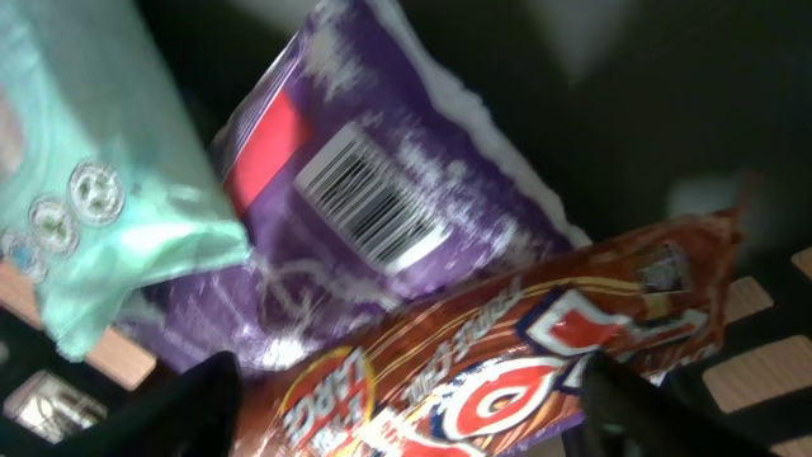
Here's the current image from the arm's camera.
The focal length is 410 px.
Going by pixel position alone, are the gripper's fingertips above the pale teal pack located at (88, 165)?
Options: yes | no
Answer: no
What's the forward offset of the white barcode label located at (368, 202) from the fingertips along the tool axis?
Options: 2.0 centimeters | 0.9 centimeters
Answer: 2.0 centimeters
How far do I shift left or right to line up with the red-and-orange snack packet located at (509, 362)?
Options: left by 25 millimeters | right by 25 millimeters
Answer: right by 25 millimeters
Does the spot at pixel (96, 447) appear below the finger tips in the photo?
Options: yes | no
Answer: yes
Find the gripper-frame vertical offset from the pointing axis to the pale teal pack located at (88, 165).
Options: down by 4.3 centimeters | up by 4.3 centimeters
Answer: up by 4.3 centimeters
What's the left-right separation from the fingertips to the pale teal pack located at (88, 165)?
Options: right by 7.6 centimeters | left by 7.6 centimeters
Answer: left by 7.6 centimeters
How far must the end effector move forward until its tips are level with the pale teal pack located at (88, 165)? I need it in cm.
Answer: 2.3 centimeters.
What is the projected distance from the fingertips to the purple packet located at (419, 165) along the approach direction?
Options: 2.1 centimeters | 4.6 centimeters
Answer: 2.1 centimeters
